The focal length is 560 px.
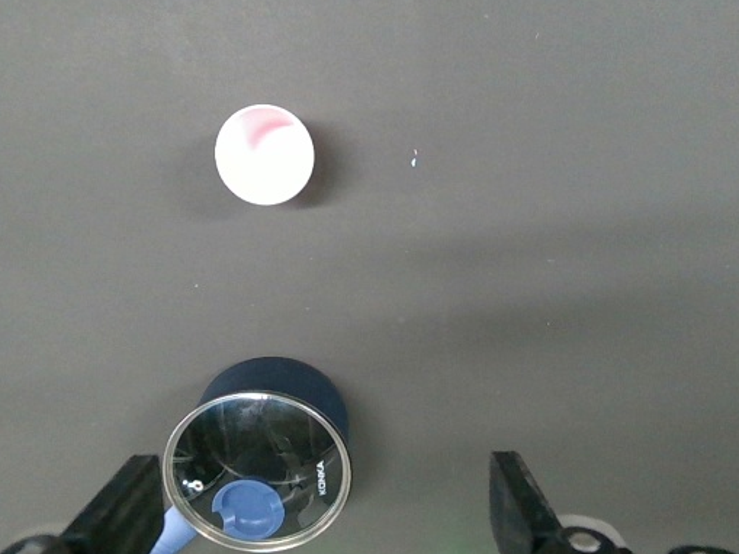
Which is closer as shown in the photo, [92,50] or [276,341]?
[92,50]

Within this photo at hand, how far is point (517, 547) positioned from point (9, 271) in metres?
0.569

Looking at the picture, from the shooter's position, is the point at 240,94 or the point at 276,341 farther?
the point at 276,341

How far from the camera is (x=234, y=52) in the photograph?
48.5 cm

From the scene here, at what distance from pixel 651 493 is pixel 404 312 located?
0.356m

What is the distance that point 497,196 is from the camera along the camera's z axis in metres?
0.527

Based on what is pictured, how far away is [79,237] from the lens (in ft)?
1.743

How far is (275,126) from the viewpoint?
44.7 cm

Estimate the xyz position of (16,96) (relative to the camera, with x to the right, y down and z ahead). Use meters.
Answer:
(-0.314, -0.161, 0.492)

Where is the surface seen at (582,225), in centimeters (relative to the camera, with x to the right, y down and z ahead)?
(20.3, -4.9, 53.6)

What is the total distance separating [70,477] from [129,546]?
0.577 m

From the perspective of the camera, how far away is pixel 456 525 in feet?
2.090

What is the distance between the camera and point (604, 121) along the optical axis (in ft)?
1.664

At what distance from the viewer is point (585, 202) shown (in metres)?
0.529

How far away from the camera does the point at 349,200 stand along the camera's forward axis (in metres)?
0.526

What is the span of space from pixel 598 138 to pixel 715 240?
15.7 cm

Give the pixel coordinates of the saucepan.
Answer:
(257,472)

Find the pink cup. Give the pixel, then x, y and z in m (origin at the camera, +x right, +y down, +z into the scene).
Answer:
(266, 151), at (-0.084, -0.102, 0.456)
